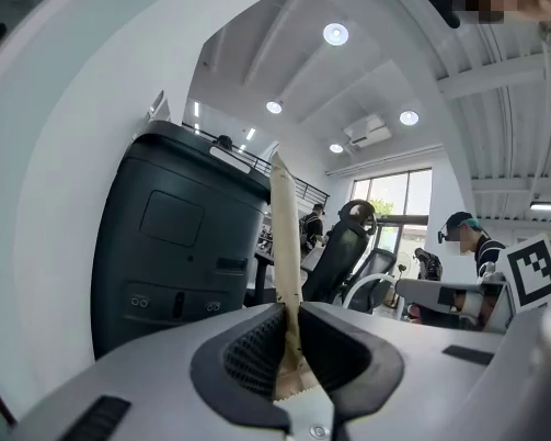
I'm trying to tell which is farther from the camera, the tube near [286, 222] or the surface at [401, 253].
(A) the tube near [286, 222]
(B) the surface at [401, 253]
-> (B) the surface at [401, 253]
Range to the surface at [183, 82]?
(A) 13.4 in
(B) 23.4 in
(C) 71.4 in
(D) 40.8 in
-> (C) 71.4 in
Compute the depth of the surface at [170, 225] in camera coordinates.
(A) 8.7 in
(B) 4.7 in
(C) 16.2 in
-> (C) 16.2 in
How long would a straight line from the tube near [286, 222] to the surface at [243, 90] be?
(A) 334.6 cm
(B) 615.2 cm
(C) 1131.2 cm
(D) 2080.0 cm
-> (B) 615.2 cm
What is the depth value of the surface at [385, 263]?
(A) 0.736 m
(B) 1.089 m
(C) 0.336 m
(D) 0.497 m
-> (B) 1.089 m
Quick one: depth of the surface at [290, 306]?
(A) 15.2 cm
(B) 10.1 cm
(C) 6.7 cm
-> (B) 10.1 cm
